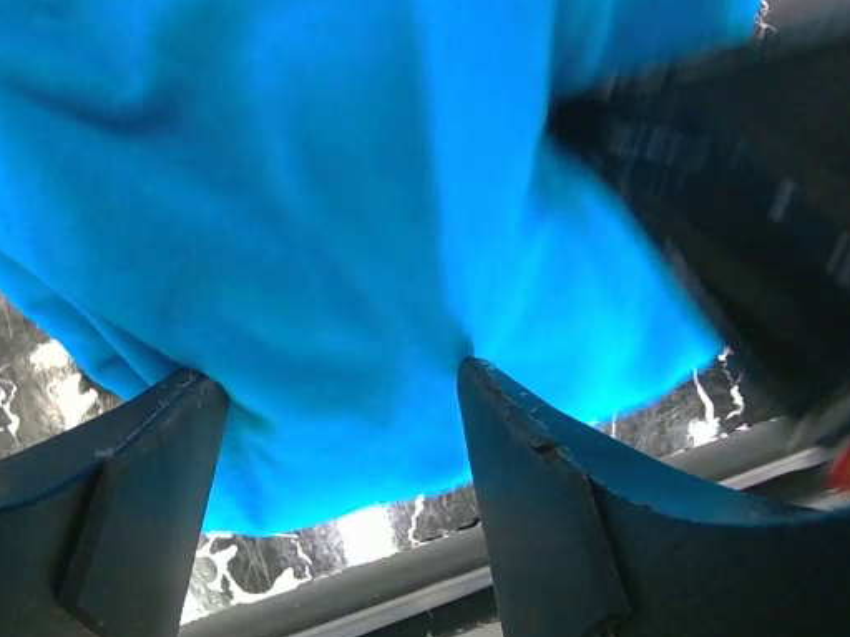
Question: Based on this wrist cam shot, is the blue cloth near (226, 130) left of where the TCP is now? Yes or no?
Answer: Yes

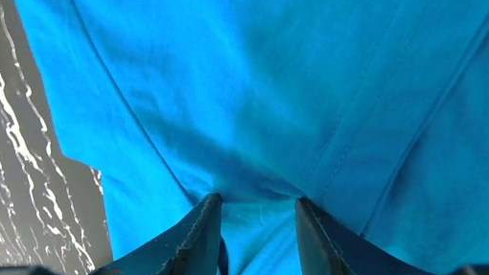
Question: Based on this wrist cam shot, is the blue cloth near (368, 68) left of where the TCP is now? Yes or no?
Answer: No

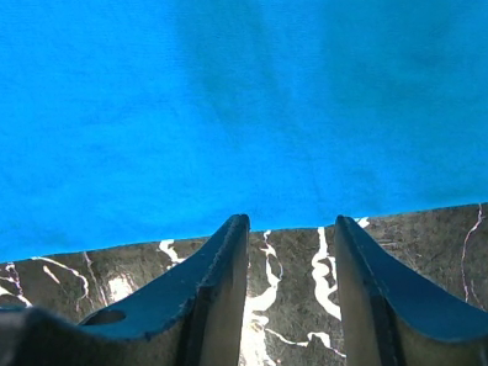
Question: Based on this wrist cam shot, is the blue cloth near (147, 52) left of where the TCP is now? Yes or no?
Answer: Yes

